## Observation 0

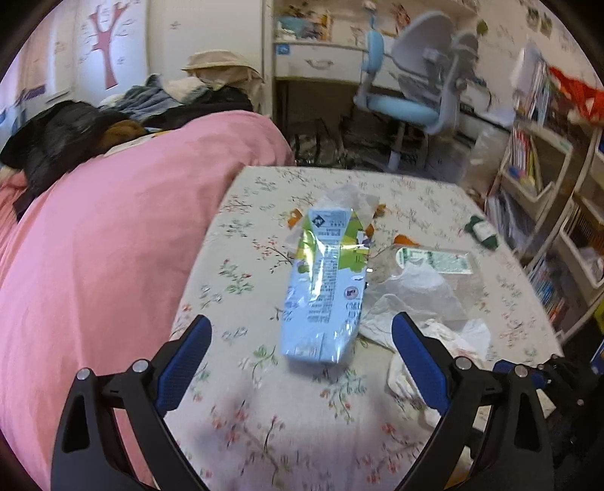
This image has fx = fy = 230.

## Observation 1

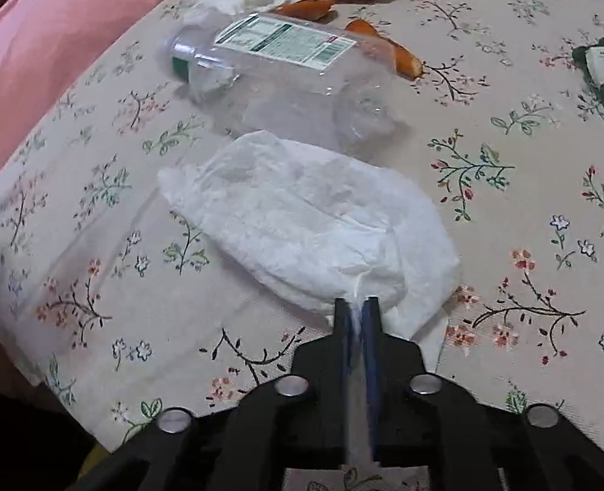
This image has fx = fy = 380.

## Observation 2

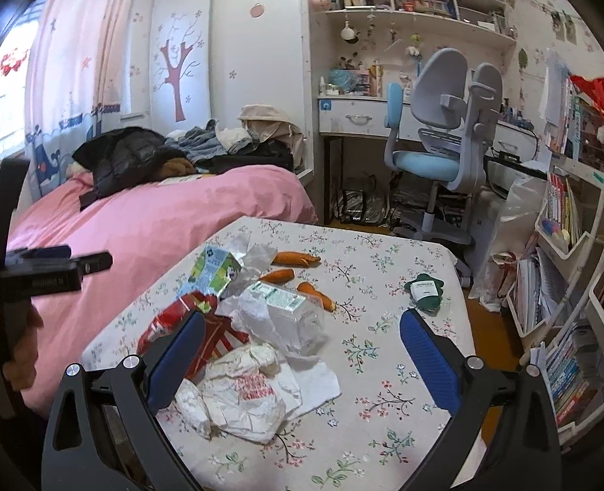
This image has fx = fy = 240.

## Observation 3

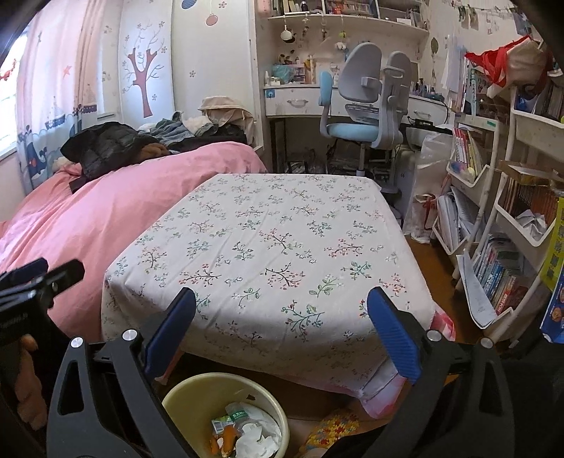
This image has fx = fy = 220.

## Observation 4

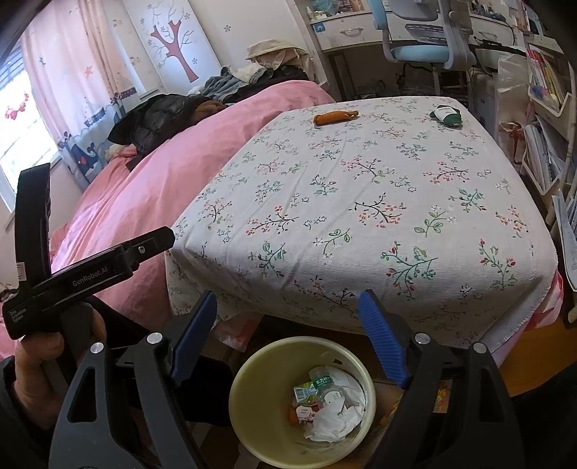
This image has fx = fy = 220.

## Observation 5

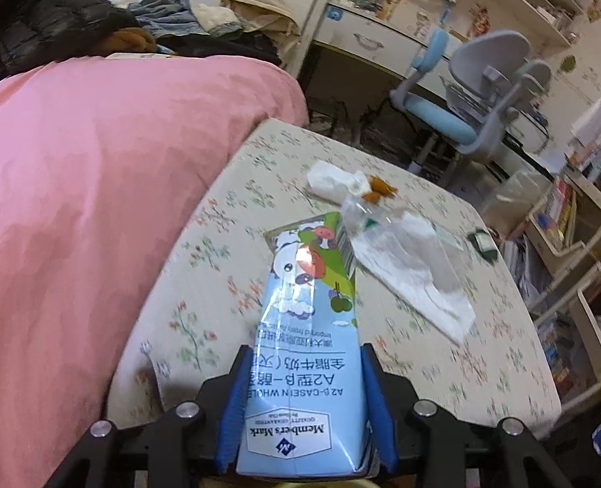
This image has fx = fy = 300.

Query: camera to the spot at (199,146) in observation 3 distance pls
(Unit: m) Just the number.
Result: 1.00
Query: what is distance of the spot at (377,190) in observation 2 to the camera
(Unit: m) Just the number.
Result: 1.54
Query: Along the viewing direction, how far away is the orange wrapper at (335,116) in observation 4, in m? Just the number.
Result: 0.40
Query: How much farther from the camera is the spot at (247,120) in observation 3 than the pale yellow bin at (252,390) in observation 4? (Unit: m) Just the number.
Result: 0.86
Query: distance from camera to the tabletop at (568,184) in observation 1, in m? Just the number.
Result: 0.15
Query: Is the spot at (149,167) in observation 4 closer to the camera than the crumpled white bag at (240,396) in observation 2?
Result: nope
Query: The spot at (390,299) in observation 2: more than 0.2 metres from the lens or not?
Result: yep
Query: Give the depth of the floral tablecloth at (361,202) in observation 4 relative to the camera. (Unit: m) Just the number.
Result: 0.22
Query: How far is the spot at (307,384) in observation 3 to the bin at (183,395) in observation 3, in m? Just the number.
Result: 0.22
